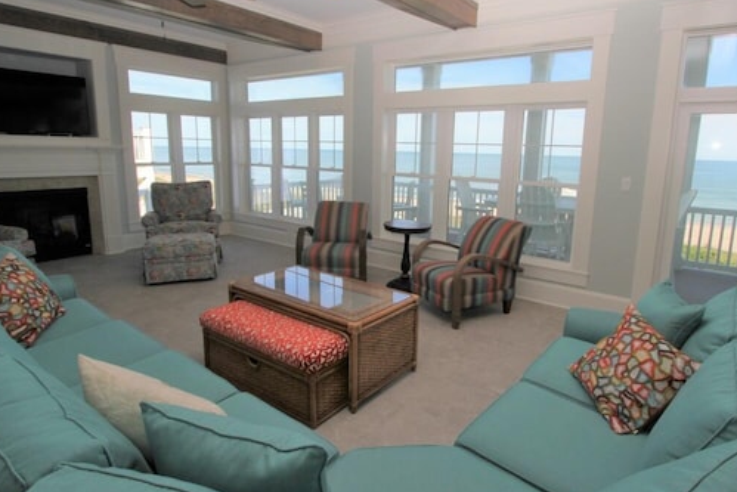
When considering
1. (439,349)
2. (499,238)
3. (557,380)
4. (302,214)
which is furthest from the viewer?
(302,214)

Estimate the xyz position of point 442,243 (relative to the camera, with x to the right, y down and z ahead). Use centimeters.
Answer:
(71, -3, 412)

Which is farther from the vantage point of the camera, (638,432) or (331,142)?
(331,142)

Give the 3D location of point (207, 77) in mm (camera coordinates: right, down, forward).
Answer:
(-2340, -2483, 6556)

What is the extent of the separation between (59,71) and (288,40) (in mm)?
2850

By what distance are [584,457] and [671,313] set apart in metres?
0.77

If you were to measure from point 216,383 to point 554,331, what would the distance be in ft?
8.62

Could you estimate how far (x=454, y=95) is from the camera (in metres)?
4.32

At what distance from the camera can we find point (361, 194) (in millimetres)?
5398

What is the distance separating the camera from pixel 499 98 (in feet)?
13.3

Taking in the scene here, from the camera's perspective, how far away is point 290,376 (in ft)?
7.42

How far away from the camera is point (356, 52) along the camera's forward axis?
5055 millimetres

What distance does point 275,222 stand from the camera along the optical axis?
658 centimetres

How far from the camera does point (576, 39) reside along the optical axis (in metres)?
3.52

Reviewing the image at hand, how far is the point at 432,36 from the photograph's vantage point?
4375mm

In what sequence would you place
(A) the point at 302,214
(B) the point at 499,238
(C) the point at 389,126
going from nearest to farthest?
(B) the point at 499,238 → (C) the point at 389,126 → (A) the point at 302,214

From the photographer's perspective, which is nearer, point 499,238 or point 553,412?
point 553,412

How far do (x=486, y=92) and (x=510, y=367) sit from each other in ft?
8.61

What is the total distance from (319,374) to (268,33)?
4.09 m

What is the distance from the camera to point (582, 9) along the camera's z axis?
3467 millimetres

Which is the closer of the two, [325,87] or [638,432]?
[638,432]

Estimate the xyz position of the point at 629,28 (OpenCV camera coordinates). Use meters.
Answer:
(2.09, -1.74, 3.27)

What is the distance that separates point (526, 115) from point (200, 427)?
3930 mm
